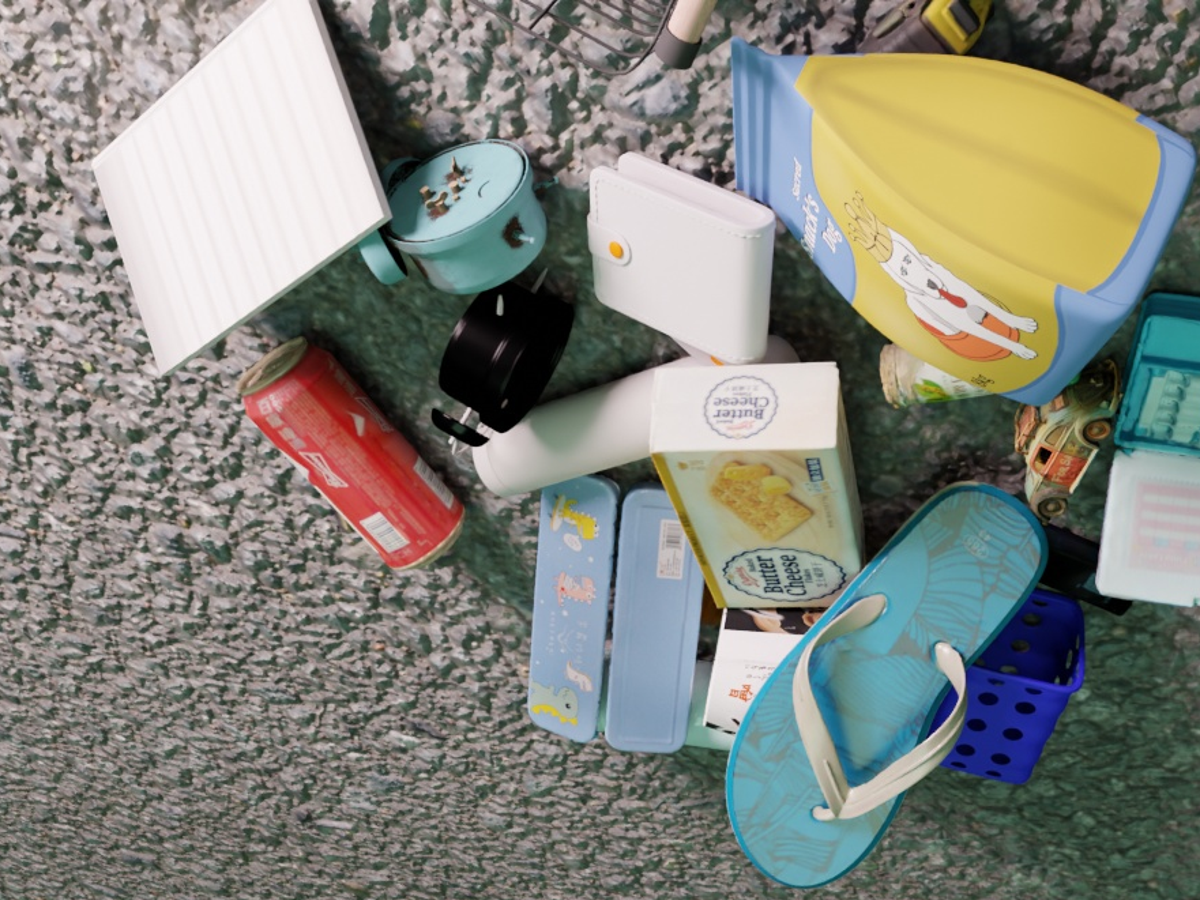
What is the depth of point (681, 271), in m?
0.683
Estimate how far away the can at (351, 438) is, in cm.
84.9
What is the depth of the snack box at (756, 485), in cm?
75.9
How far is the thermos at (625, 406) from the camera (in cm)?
78.8
